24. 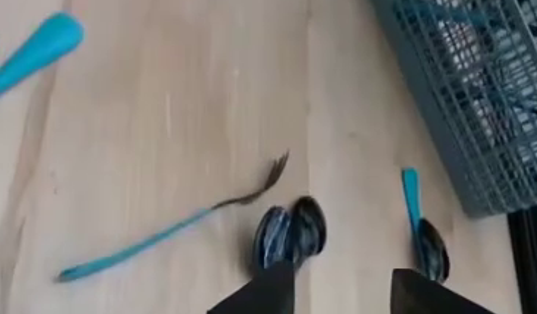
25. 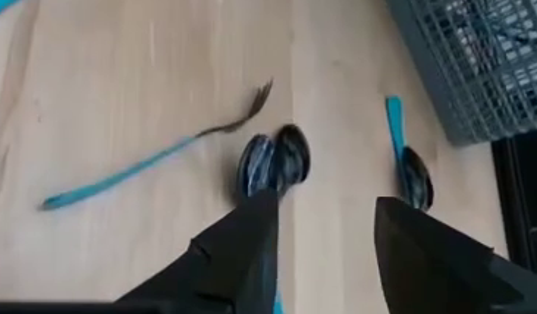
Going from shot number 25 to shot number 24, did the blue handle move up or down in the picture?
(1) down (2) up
(1) down
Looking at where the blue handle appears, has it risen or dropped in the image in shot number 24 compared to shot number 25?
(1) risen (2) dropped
(2) dropped
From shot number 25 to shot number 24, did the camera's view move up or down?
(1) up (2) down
(1) up
